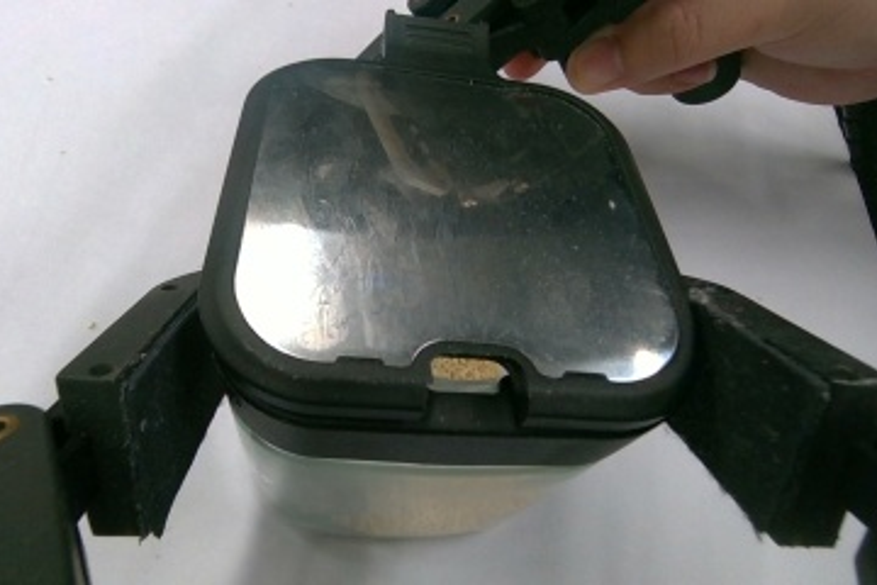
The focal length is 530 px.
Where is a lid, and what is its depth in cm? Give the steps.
Location: (439, 230)
Opposite edges: (215, 225), (669, 263)
Size in pixels = sqrt((669 - 215)^2 + (263 - 225)^2) = 456 px
Physical size: about 6.8 cm
Distance = focal length * physical size / size in pixels = 530 * 6.8 / 456 = 7.9 cm
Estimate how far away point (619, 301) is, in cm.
7.5
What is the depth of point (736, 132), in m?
0.26
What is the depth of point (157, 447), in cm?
7.5
